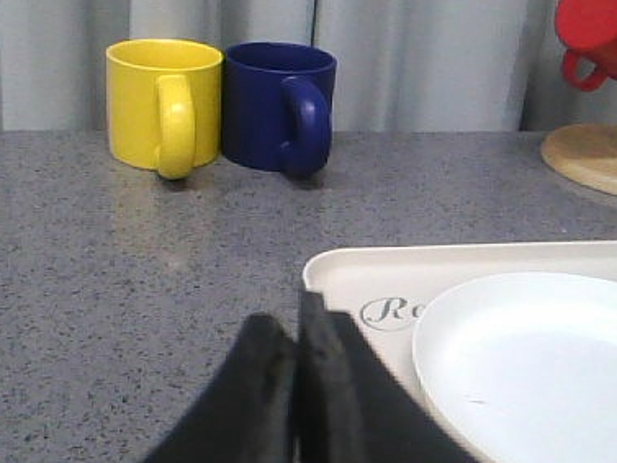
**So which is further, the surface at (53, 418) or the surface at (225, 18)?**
The surface at (225, 18) is the farther one.

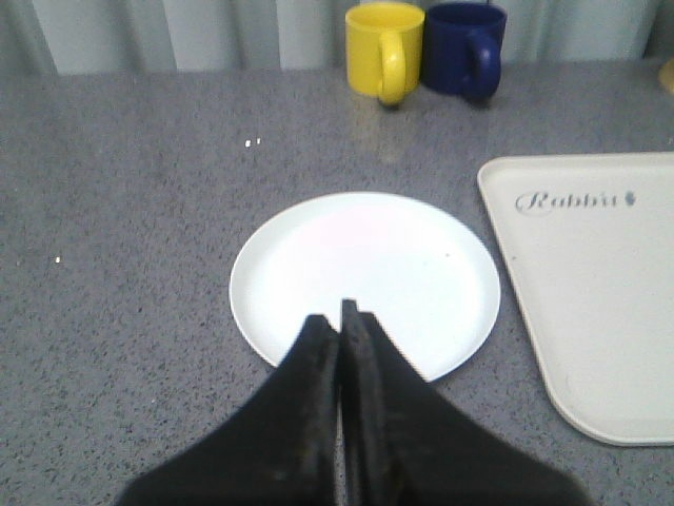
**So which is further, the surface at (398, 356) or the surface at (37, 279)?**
The surface at (37, 279) is the farther one.

